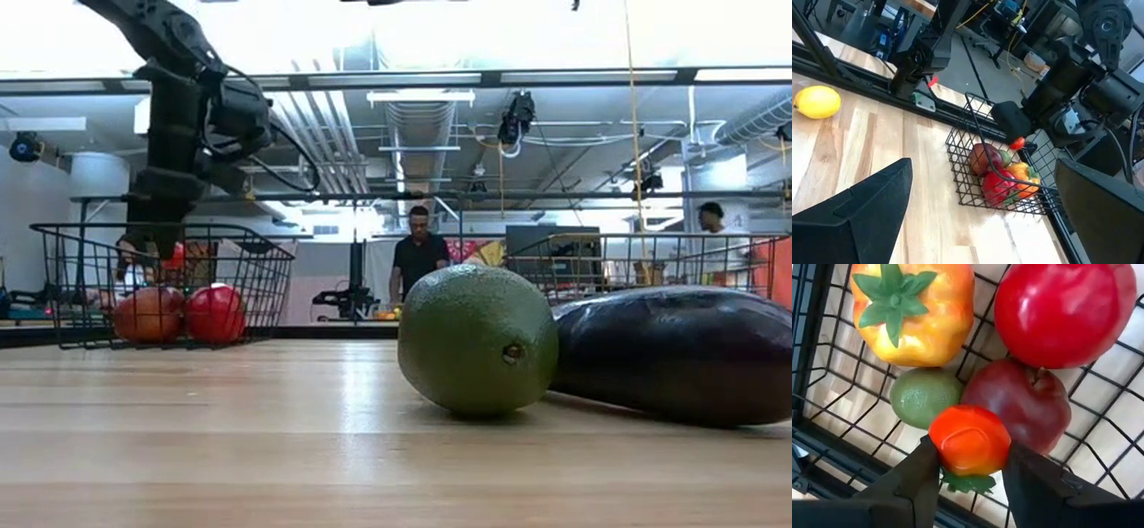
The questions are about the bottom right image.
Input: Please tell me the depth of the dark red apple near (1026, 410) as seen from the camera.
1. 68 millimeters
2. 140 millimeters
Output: 2.
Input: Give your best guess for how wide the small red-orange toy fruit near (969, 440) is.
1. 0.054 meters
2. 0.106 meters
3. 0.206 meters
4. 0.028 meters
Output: 4.
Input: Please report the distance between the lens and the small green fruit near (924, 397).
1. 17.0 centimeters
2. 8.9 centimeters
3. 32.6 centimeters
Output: 1.
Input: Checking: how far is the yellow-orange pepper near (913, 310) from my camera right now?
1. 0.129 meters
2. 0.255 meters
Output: 1.
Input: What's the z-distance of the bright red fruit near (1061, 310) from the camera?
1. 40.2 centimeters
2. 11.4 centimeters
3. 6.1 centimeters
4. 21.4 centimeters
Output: 2.
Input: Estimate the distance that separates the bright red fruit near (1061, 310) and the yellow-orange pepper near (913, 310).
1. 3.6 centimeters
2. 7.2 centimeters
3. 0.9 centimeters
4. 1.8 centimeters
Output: 2.
